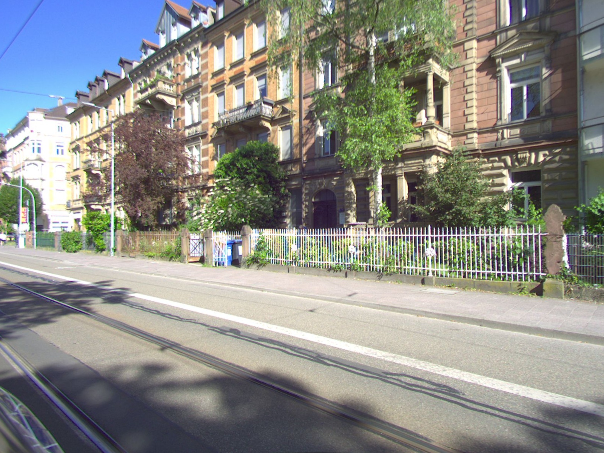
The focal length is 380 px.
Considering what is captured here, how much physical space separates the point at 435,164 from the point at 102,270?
13.7m

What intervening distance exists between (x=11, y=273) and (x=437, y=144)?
55.4ft

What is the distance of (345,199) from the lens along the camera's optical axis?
61.0 ft

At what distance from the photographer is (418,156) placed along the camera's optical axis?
13.9 metres

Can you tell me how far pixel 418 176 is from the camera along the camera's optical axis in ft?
47.7

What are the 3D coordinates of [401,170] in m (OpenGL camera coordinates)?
(3.85, 2.11, -14.46)

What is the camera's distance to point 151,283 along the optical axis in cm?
1125

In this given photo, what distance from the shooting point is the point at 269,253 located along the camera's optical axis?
13737 millimetres

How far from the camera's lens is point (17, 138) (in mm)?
69529

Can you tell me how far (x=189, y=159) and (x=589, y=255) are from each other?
22.0m

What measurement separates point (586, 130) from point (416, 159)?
17.3ft

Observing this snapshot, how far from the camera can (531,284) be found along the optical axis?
7881 millimetres

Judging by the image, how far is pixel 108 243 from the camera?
24331 mm

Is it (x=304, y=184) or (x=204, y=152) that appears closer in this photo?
(x=304, y=184)

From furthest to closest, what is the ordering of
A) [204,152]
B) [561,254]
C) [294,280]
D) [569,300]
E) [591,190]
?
[204,152] → [591,190] → [294,280] → [561,254] → [569,300]

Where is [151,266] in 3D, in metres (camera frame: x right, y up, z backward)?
(-6.37, -1.66, -16.34)

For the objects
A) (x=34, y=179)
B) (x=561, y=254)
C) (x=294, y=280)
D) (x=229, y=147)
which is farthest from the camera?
(x=34, y=179)

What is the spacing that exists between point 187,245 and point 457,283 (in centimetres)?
1253

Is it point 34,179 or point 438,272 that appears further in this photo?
point 34,179

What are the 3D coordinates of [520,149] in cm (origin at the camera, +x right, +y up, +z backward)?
(780, 268, -1313)

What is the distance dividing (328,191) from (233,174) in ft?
18.2

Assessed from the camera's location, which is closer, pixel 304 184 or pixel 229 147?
pixel 304 184

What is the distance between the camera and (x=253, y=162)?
68.3 feet
